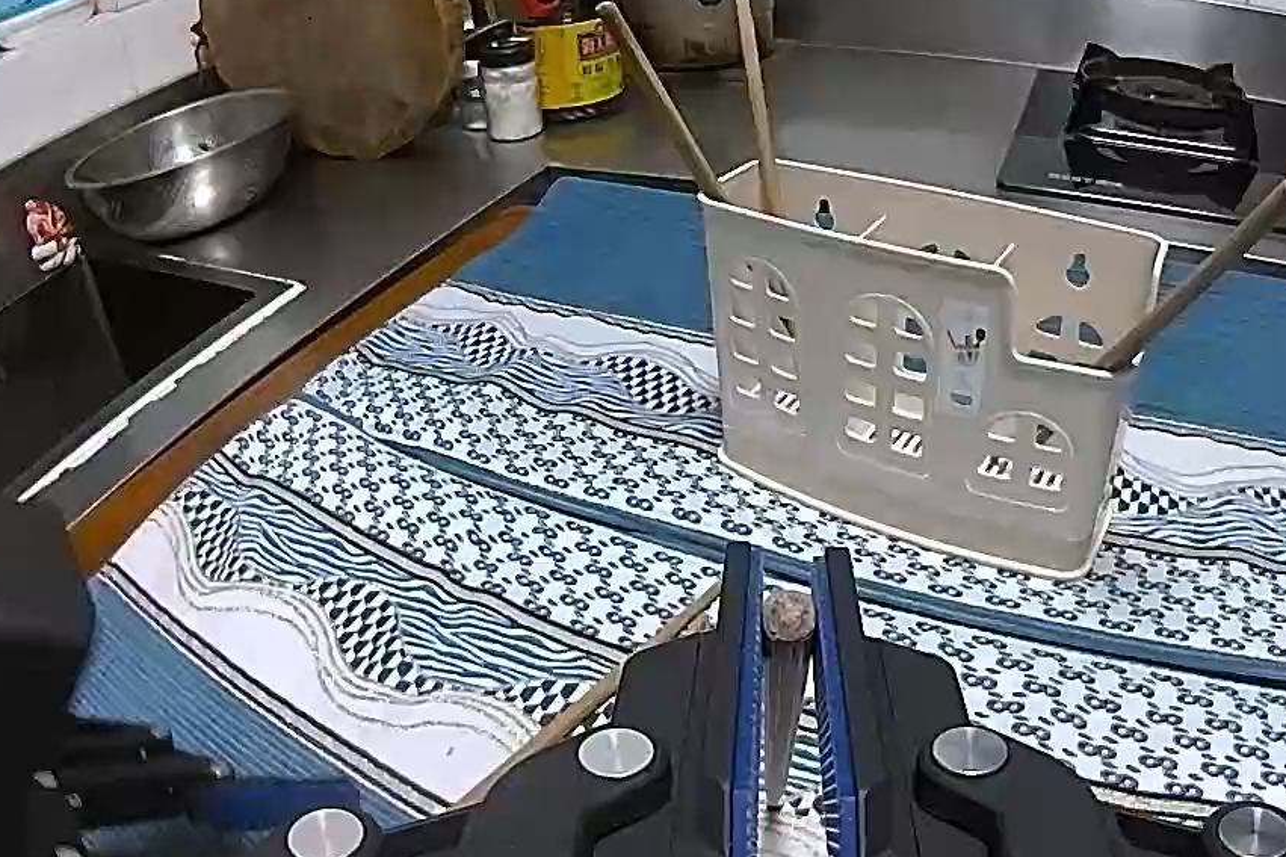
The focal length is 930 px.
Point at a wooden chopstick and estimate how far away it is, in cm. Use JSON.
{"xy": [688, 147], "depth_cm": 39.2}
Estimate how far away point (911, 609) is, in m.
0.381
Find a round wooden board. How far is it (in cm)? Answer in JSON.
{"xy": [336, 5], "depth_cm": 86.7}
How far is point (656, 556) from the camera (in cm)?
41.9
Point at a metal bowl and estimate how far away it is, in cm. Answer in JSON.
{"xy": [192, 168], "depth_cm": 77.2}
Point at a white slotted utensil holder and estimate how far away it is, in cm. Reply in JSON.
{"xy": [907, 339], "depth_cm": 36.8}
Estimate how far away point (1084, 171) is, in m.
0.864
